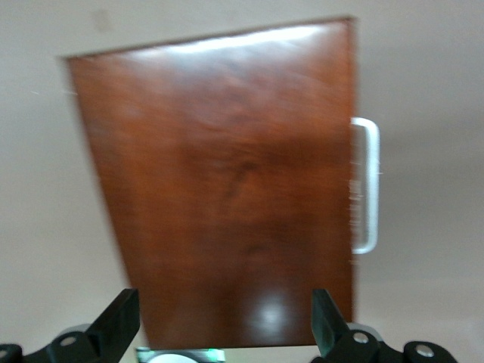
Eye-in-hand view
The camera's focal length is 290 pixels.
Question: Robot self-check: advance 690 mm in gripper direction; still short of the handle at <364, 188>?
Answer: no

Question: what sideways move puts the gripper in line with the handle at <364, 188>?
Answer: 21.3 cm to the right

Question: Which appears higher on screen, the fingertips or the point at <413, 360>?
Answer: the fingertips

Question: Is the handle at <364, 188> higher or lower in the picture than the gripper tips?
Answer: higher

